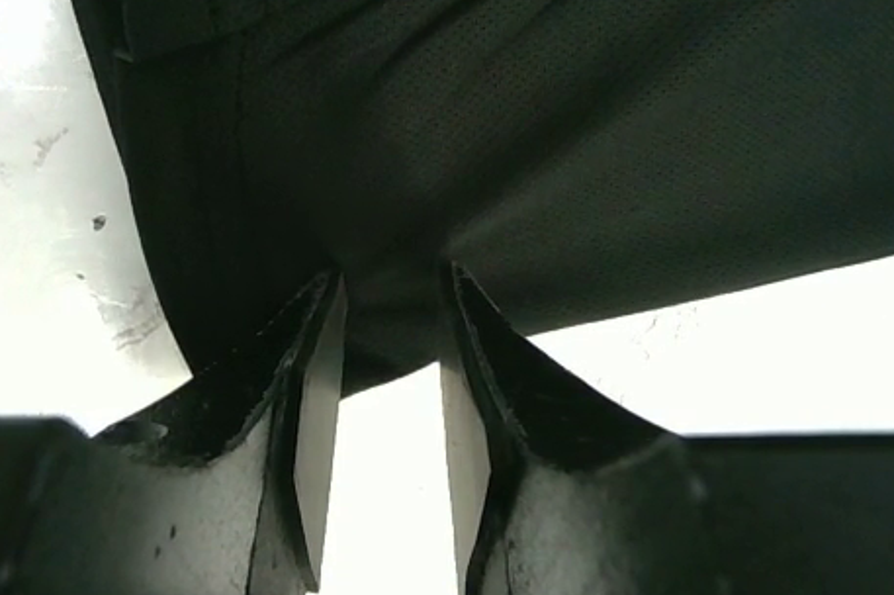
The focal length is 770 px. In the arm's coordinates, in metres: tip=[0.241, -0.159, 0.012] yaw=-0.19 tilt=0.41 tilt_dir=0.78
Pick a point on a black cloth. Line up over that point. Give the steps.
Black cloth: at (615, 18)
Spot straight below the gripper: (385, 287)
Gap right in the image ≈ 0.041 m
Gap up in the image ≈ 0.051 m
Image right, in the arm's axes = (cos(yaw), sin(yaw)) = (cos(-0.19), sin(-0.19)) = (0.982, -0.189)
Image up, in the arm's axes = (-sin(yaw), cos(yaw)) = (0.189, 0.982)
Move = gap right * image right + gap up * image up = 0.041 * (0.982, -0.189) + 0.051 * (0.189, 0.982) = (0.050, 0.042) m
Target = tip + move = (0.241, -0.159) + (0.050, 0.042) = (0.291, -0.117) m
Distance to move = sqrt(0.050^2 + 0.042^2) = 0.065 m
Already lined up (within 0.02 m)? 0.065 >= 0.02, so no
